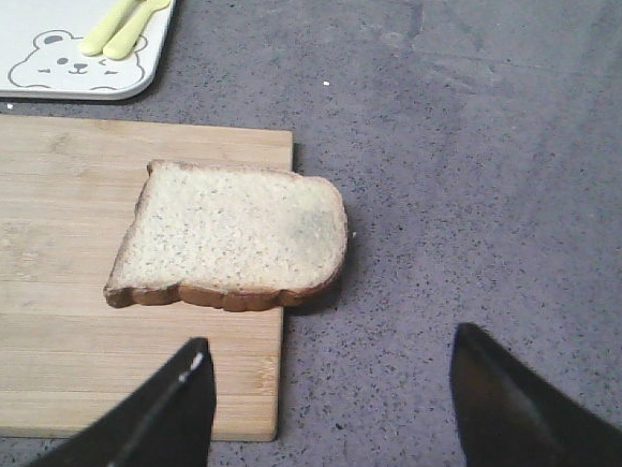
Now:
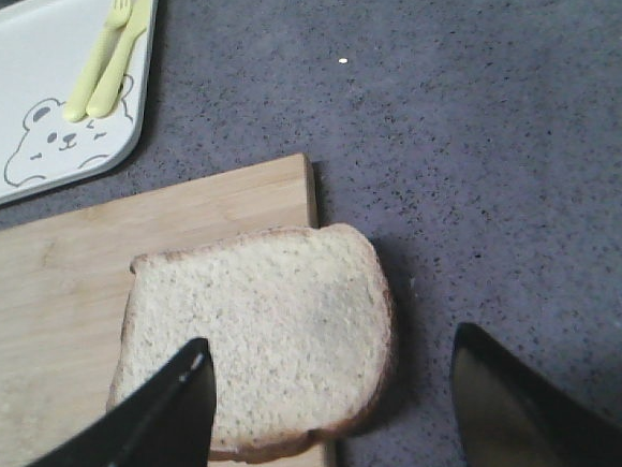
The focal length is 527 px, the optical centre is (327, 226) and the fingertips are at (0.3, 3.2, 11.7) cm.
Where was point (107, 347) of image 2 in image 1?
[112, 219]
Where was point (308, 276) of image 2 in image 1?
[292, 203]
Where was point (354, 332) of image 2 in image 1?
[321, 242]
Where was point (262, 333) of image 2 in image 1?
[253, 229]
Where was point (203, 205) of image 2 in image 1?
[206, 144]
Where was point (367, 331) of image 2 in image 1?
[329, 243]
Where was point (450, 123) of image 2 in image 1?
[396, 146]
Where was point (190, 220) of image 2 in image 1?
[192, 151]
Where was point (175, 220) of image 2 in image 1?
[179, 148]
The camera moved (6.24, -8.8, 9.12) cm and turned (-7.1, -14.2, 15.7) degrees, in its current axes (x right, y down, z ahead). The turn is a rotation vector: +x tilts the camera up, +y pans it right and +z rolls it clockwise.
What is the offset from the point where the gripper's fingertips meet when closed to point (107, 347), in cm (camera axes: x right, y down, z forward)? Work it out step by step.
Same point in image 1: (112, 219)
Lens distortion: small
With the camera's turn undone = (112, 219) rotated by (7.1, 14.2, -15.7) degrees = (248, 194)
Disparity in y = 194 - 347 = -153 px
Pixels from centre = 194 - 226 = -32 px
Depth = (focal length * move down - pixels from centre * move ahead) / disparity = (527 * (-8.8) - (-32) * 9.12) / (-153) = (-4637.6 - (-291.84)) / (-153) = -4345.76 / (-153) = 28.4 cm
Right of the camera: about -11.7 cm
Down from the camera: about 6.5 cm
From the fingertips = (right, down, depth) - fingertips = (-11.7, 6.5, 28.4) - (0.3, 3.2, 11.7) = (-12.0, 3.3, 16.7) cm
Between the fingers? no
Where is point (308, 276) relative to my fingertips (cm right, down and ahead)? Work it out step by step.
Same point in image 1: (292, 203)
Lens distortion: small
With the camera's turn undone = (292, 203) rotated by (7.1, 14.2, -15.7) degrees = (408, 129)
Disparity in y = 129 - 276 = -147 px
Pixels from centre = 129 - 226 = -97 px
Depth = (focal length * move down - pixels from centre * move ahead) / disparity = (527 * (-8.8) - (-97) * 9.12) / (-147) = (-4637.6 - (-884.64)) / (-147) = -3752.96 / (-147) = 25.5 cm
Right of the camera = (x - centre x) * depth / focal length = (308 - 327) * 25.5 / 527 = -0.9 cm
Down from the camera = (y - centre y) * depth / focal length = (276 - 226) * 25.5 / 527 = 2.4 cm
From the fingertips = (right, down, depth) - fingertips = (-0.9, 2.4, 25.5) - (0.3, 3.2, 11.7) = (-1.2, -0.8, 13.8) cm
Between the fingers? no
